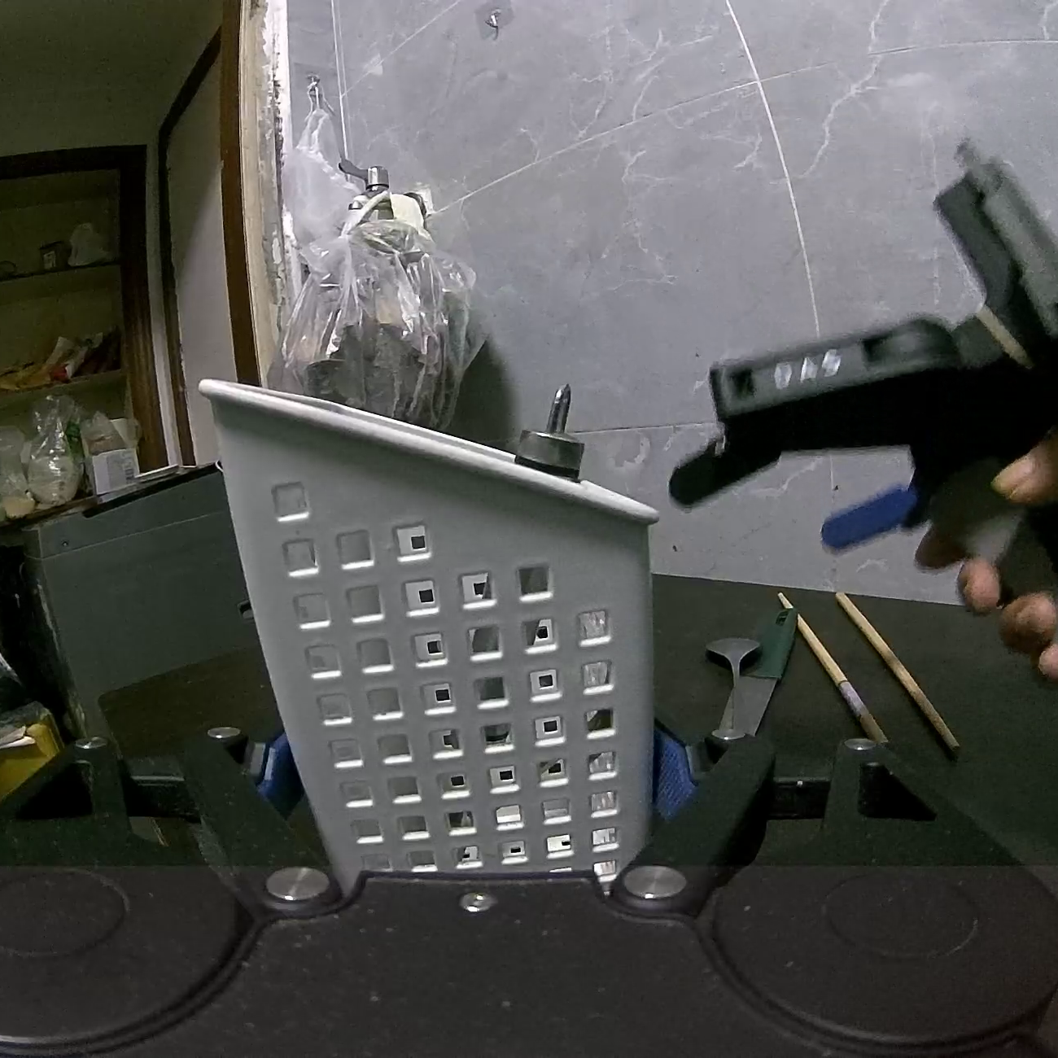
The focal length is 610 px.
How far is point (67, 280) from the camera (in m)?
1.47
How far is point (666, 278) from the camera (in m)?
0.48
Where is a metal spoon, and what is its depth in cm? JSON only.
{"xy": [730, 652], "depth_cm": 35.3}
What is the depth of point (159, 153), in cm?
146.2
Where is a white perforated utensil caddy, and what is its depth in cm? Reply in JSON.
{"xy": [454, 604], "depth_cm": 9.7}
